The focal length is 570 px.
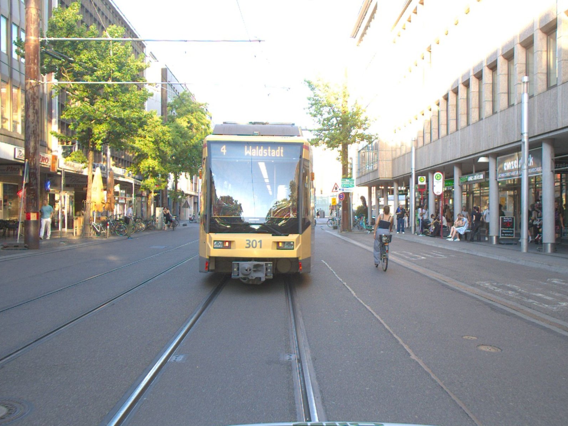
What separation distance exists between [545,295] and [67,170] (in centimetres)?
2559

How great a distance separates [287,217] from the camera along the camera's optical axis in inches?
437

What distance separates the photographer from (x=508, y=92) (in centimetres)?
2292

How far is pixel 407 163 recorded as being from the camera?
131 feet

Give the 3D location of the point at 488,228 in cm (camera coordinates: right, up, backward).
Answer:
(1023, -76, -2826)

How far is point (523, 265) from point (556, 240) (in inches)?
228

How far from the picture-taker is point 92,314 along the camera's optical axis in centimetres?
896

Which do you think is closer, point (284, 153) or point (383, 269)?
point (284, 153)

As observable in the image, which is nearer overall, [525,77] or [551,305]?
[551,305]

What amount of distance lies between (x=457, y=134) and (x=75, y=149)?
72.4 feet

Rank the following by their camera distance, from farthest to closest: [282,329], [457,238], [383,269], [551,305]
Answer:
[457,238] > [383,269] > [551,305] > [282,329]

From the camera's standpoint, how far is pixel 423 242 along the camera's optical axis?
27.8 metres

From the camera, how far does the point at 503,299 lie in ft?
35.8

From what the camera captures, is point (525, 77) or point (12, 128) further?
point (12, 128)

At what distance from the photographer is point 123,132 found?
2829 centimetres

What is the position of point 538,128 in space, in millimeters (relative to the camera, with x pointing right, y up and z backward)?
(8941, 2826, -19806)

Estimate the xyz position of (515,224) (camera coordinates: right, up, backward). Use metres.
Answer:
(10.19, -0.47, -24.85)

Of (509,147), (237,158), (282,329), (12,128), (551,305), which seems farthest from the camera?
(12,128)

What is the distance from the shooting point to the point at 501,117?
23.1 metres

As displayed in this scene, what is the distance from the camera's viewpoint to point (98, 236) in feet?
103

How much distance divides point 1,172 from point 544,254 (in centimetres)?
2346

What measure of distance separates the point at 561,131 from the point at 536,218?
7.19m

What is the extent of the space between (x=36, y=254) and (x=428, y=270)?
1324cm
